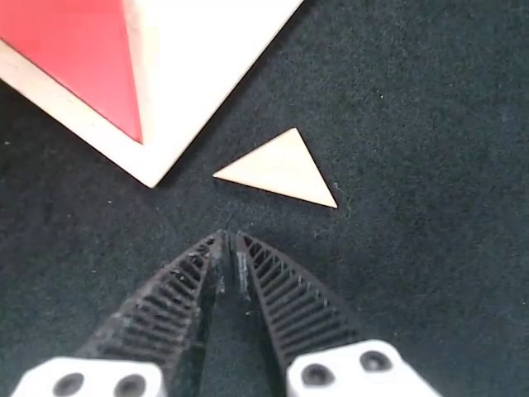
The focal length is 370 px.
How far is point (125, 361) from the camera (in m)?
0.08
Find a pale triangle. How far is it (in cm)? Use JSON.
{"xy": [281, 169], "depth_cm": 14.0}
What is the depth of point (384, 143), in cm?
15.7
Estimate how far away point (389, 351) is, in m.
0.08
